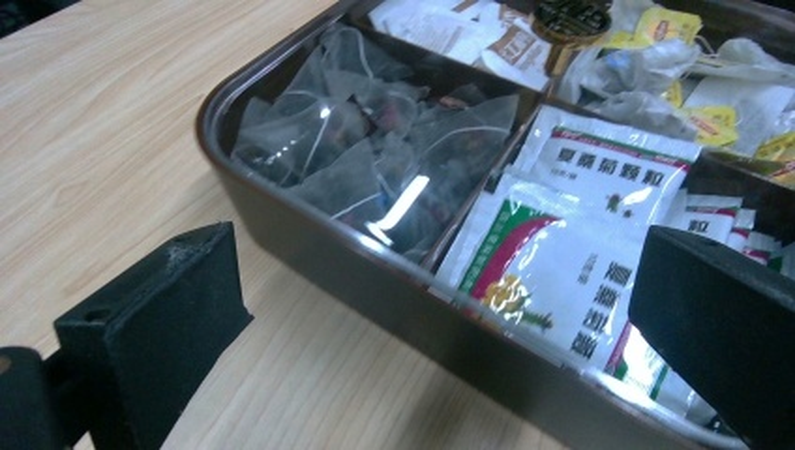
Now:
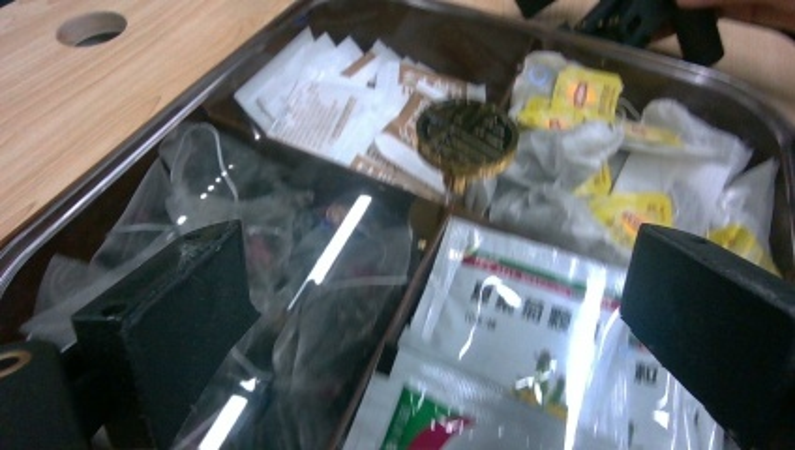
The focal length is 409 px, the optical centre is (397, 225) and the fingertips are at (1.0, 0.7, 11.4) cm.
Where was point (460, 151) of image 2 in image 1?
[566, 28]
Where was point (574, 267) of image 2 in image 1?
[646, 139]
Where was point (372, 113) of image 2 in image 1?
[476, 38]
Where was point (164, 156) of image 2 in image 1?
[323, 44]
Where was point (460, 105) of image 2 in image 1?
[567, 1]
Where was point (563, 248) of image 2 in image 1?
[637, 127]
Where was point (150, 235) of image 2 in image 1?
[310, 100]
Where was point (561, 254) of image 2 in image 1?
[635, 131]
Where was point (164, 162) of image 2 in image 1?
[323, 48]
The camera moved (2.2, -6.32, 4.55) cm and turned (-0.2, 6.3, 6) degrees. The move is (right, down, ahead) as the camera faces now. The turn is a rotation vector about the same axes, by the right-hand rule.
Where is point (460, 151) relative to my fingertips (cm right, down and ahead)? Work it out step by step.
Match in image 1: (566, 28)
Lens distortion: small
Without the rotation = (566, 28) rotated by (0.2, -6.3, -6) degrees = (495, 19)
Disparity in y = 19 - 151 = -132 px
Pixels from centre = 19 - 225 = -206 px
Depth = (focal length × move down - pixels from centre × move ahead) / disparity = (409 × (-6.32) - (-206) × 4.55) / (-132) = (-2584.88 - (-937.3)) / (-132) = -1647.58 / (-132) = 12.5 cm
Right of the camera = (x - centre x) × depth / focal length = (460 - 397) × 12.5 / 409 = 1.9 cm
Down from the camera = (y - centre y) × depth / focal length = (151 - 225) × 12.5 / 409 = -2.3 cm
Offset = (right, down, depth) - fingertips = (1.9, -2.3, 12.5) - (1.0, 0.7, 11.4) = (0.9, -3.0, 1.1) cm
Between the fingers? no
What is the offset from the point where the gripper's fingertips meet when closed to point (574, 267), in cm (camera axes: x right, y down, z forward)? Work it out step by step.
Match in image 1: (646, 139)
Lens distortion: small
Without the rotation = (646, 139) rotated by (0.2, -6.3, -6) degrees = (579, 120)
Disparity in y = 120 - 267 = -147 px
Pixels from centre = 120 - 225 = -105 px
Depth = (focal length × move down - pixels from centre × move ahead) / disparity = (409 × (-6.32) - (-105) × 4.55) / (-147) = (-2584.88 - (-477.75)) / (-147) = -2107.13 / (-147) = 14.3 cm
Right of the camera = (x - centre x) × depth / focal length = (574 - 397) × 14.3 / 409 = 6.2 cm
Down from the camera = (y - centre y) × depth / focal length = (267 - 225) × 14.3 / 409 = 1.5 cm
Offset = (right, down, depth) - fingertips = (6.2, 1.5, 14.3) - (1.0, 0.7, 11.4) = (5.2, 0.8, 2.9) cm
Between the fingers? no
